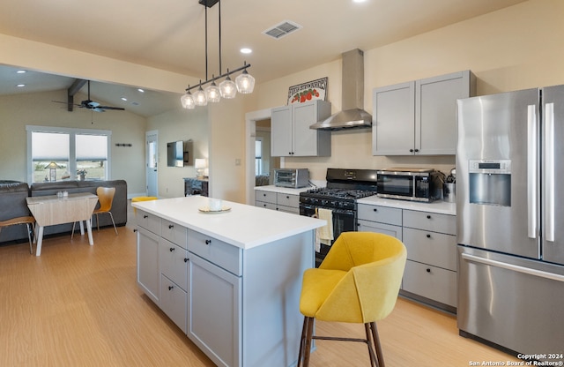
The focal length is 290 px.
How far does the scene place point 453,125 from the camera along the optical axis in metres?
2.71

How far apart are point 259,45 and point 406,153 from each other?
6.97 feet

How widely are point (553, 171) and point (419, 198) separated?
3.77 feet

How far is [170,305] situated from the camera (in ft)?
7.38

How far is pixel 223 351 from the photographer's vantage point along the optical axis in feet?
5.53

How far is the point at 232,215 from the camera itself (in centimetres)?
223

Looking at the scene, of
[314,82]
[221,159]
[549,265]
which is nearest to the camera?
[549,265]

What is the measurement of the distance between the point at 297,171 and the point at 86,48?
3.09 m

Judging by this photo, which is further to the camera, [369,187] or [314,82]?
[314,82]

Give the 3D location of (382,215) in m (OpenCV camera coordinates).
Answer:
(0.98, 0.31, 2.87)

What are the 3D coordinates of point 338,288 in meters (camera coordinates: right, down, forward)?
(0.26, 0.48, 1.35)

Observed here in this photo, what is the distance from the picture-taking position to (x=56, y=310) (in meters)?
2.55

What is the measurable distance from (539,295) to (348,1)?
261cm

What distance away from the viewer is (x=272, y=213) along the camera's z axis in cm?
234

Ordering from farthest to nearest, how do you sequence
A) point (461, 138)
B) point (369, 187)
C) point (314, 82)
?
point (314, 82) → point (369, 187) → point (461, 138)

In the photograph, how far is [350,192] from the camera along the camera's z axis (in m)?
3.45

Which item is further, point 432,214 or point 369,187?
point 369,187

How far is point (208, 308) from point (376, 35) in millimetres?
3153

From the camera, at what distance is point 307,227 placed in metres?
1.84

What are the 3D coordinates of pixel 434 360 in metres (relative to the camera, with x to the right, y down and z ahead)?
(1.01, 1.17, 1.95)

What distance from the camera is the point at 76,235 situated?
504 centimetres

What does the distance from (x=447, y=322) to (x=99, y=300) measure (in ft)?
10.1

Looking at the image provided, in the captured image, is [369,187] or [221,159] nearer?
[369,187]
